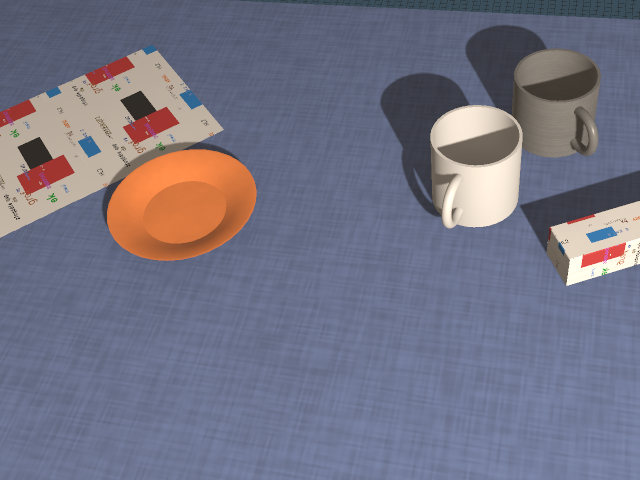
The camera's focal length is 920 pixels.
Please report the distance between the lens and the spot at pixel (114, 0). Reply in plain English. -> Maybe 51 inches.
Which has the lower depth value, the spot at pixel (427, 25) or the mug near (557, 118)? Reply in plain English. -> I'd say the mug near (557, 118).
Compare the spot at pixel (278, 21) with the plate near (181, 205): which one is closer to the camera? Reply in plain English. -> The plate near (181, 205) is nearer the lens.
Can you tell how far the spot at pixel (183, 188) is from the camera? Reply in plain English. -> It's about 40 inches away.
